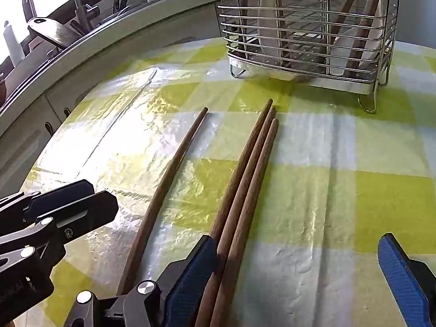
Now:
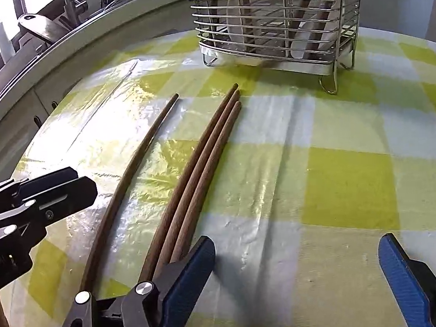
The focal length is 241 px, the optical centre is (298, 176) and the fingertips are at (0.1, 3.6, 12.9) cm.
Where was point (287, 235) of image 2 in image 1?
[341, 262]
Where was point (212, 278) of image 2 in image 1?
[265, 310]
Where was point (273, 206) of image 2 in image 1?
[325, 234]
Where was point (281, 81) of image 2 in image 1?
[317, 97]
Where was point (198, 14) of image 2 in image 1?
[226, 23]
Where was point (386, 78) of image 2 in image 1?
[418, 95]
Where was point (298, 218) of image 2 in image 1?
[350, 245]
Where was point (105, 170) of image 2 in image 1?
[130, 189]
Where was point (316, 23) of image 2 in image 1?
[357, 41]
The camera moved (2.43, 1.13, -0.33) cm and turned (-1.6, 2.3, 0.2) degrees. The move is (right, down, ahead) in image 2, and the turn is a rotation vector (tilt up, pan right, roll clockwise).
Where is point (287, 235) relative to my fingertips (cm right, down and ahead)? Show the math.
In image 1: (341, 262)
Lens distortion: small
With the camera's turn undone = (341, 262) rotated by (1.6, -2.3, -0.2) degrees = (331, 254)
Parallax in x = 331 - 287 = 44 px
Pixels from centre = 331 - 298 = 33 px
Depth = (focal length * move right - pixels from centre * move ahead) / parallax = (241 * 2.43 - 33 * (-0.33)) / 44 = (585.63 - (-10.89)) / 44 = 596.52 / 44 = 13.6 cm
Right of the camera = (x - centre x) * depth / focal length = (287 - 298) * 13.6 / 241 = -0.6 cm
Down from the camera = (y - centre y) * depth / focal length = (235 - 176) * 13.6 / 241 = 3.3 cm
From the fingertips = (right, down, depth) - fingertips = (-0.6, 3.3, 13.6) - (0.1, 3.6, 12.9) = (-0.7, -0.3, 0.7) cm
Between the fingers? maybe
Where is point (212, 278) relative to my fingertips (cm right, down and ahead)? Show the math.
In image 1: (265, 310)
Lens distortion: too large to triangulate
Estimated depth ~ 11.3 cm
Right of the camera ~ -4.5 cm
Down from the camera ~ 5.4 cm
From the fingertips = (right, down, depth) - fingertips = (-4.5, 5.4, 11.3) - (0.1, 3.6, 12.9) = (-4.6, 1.8, -1.6) cm
Between the fingers? maybe
